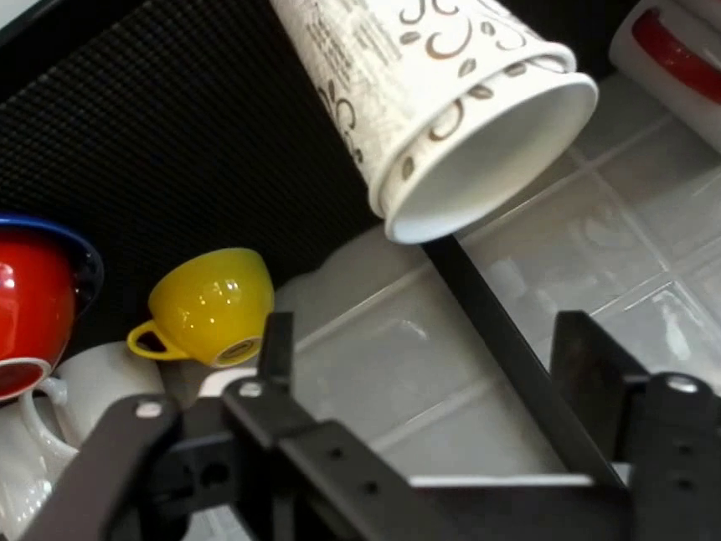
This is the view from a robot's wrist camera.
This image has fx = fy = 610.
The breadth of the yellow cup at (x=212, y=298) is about 91 mm.
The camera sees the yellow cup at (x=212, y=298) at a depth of 442 mm.
